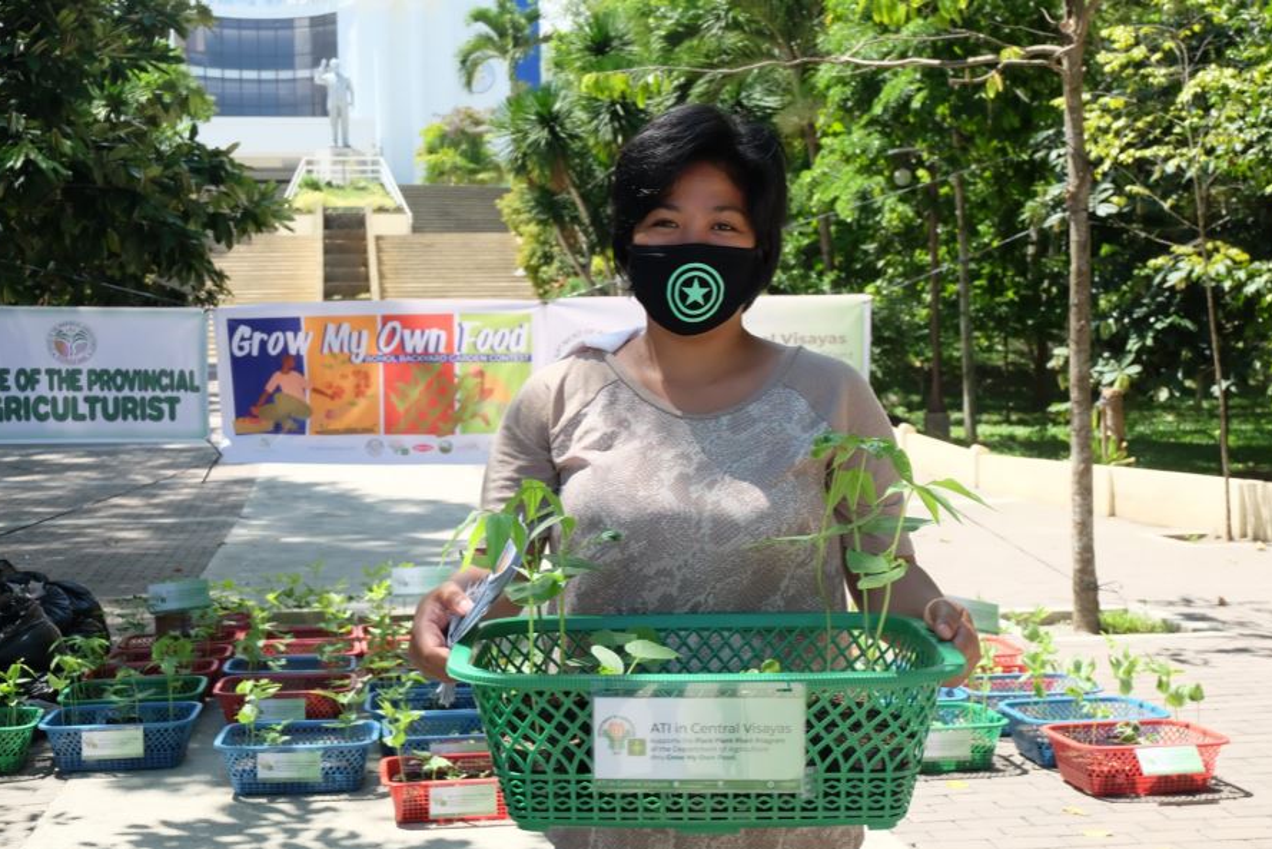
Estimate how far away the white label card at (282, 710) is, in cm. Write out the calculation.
Edges: (259, 710), (306, 708)
True size ≈ 19.3 cm
Size in the image = sqrt((306 - 259)^2 + (710 - 708)^2) = 47 px
Focal length ≈ 1600 px
Distance = focal length * true size / size in the image = 1600 * 19.3 / 47 = 657.0 cm
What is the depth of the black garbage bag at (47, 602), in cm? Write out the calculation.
Edges: (11, 571), (73, 623)
True size ≈ 38.4 cm
Size in the image = sqrt((73 - 11)^2 + (623 - 571)^2) = 81 px
Distance = focal length * true size / size in the image = 1600 * 38.4 / 81 = 758.5 cm
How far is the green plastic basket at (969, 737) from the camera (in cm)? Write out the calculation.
Edges: (927, 736), (1001, 736)
True size ≈ 29.0 cm
Size in the image = 1001 - 927 = 74 px
Distance = focal length * true size / size in the image = 1600 * 29.0 / 74 = 627.0 cm
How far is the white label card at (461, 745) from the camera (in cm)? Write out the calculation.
Edges: (428, 748), (487, 744)
True size ≈ 22.0 cm
Size in the image = sqrt((487 - 428)^2 + (748 - 744)^2) = 59 px
Distance = focal length * true size / size in the image = 1600 * 22.0 / 59 = 596.6 cm
